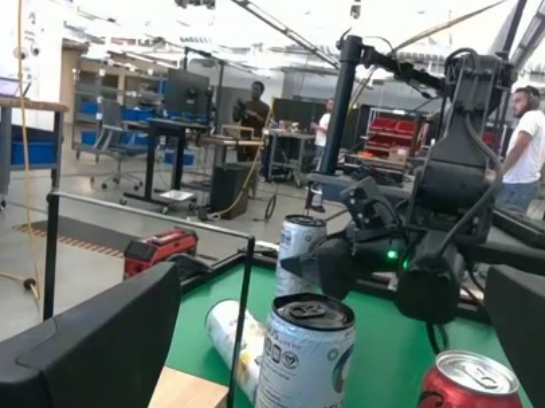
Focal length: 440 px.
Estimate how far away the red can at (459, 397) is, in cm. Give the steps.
Physical span ≈ 6.0 cm
Opposite edges: (420, 397), (518, 397)
Span in the image = 518 - 420 = 98 px
Depth = focal length · physical span / span in the image = 440 · 6.0 / 98 = 26.9 cm
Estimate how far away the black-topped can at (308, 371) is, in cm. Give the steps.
Physical span ≈ 5.3 cm
Opposite edges: (262, 365), (347, 377)
Span in the image = √((347 - 262)² + (377 - 365)²) = 86 px
Depth = focal length · physical span / span in the image = 440 · 5.3 / 86 = 27.1 cm
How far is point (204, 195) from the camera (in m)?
4.945
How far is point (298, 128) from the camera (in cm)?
525.8
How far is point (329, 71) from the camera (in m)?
5.217
